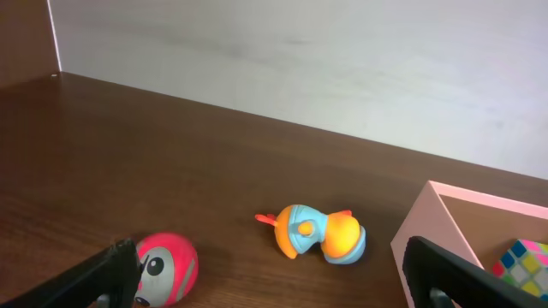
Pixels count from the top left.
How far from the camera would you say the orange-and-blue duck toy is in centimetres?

28.2 cm

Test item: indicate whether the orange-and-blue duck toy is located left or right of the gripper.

Right

